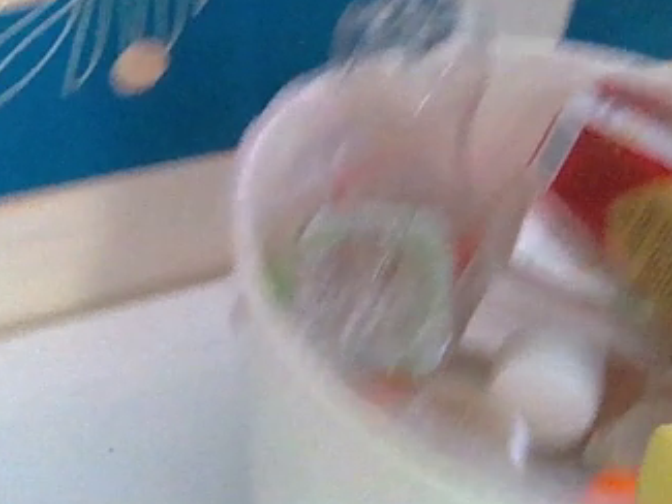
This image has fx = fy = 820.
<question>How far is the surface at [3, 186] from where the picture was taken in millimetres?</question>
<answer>530 millimeters.</answer>
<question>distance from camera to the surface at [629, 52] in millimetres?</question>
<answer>729 millimeters.</answer>
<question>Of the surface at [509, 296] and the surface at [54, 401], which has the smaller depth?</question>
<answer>The surface at [509, 296].</answer>
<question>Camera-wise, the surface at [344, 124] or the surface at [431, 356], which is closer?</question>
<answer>The surface at [431, 356].</answer>
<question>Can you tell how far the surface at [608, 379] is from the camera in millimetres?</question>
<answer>329 millimeters.</answer>
